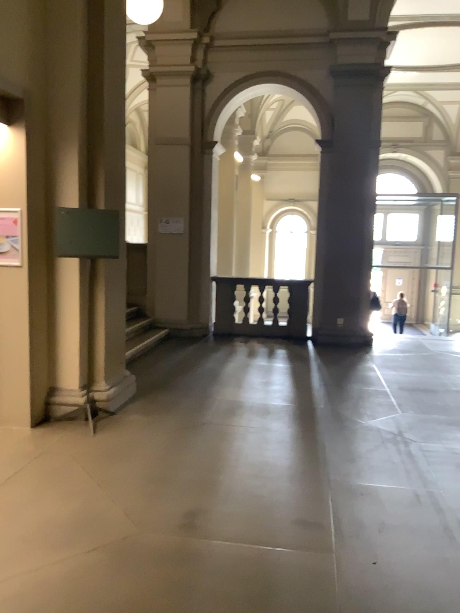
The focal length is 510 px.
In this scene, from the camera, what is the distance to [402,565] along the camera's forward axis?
253 centimetres

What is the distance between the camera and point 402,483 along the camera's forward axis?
3373 mm

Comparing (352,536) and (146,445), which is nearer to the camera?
(352,536)

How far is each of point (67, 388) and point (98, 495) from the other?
66.0 inches

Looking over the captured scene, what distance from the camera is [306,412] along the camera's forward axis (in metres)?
4.75

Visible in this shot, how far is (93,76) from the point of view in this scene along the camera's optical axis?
437cm

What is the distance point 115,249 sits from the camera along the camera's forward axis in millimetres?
4539

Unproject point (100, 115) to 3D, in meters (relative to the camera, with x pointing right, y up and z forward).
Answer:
(-1.13, 1.63, 4.52)

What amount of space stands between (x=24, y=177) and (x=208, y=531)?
3.06 meters

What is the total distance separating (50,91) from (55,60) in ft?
0.82

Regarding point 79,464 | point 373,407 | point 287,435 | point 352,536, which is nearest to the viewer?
point 352,536

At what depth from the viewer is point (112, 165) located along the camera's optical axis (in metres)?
4.74

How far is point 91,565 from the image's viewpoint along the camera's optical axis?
2.45 m

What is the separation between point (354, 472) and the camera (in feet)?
11.6

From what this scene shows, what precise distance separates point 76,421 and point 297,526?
89.7 inches

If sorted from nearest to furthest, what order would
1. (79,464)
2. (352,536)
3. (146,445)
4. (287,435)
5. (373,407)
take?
1. (352,536)
2. (79,464)
3. (146,445)
4. (287,435)
5. (373,407)

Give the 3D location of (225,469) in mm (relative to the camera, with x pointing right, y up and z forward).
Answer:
(-26, -1163, 3520)

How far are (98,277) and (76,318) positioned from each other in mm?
420

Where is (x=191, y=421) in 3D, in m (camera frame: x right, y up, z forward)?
(-0.32, -1.05, 4.43)

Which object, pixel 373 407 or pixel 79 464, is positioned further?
pixel 373 407

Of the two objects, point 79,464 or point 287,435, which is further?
point 287,435

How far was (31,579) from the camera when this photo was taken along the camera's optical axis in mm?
2342

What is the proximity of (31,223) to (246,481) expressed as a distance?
266 cm
